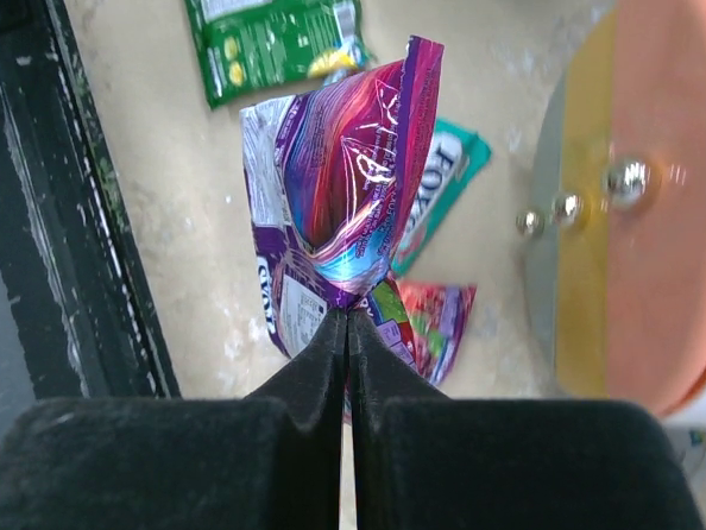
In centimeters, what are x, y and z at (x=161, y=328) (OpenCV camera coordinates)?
(-17.8, 5.9, 42.9)

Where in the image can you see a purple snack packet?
(341, 195)

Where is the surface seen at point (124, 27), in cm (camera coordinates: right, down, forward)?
(-22.0, -22.8, 44.5)

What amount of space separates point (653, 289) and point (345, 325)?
0.145 meters

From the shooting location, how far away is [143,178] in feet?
1.434

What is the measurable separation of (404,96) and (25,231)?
44.8 cm

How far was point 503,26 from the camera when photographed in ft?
1.359

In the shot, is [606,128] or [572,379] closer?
[606,128]

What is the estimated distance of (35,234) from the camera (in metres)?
0.436

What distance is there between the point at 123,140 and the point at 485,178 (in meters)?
0.339

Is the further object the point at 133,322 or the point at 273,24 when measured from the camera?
the point at 133,322

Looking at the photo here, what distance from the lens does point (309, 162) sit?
0.505ft

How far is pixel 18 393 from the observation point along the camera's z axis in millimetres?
429

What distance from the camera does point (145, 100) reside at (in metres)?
0.440

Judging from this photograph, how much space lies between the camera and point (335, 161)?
142mm

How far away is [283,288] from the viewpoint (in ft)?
0.611

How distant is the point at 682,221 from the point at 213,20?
0.391 metres
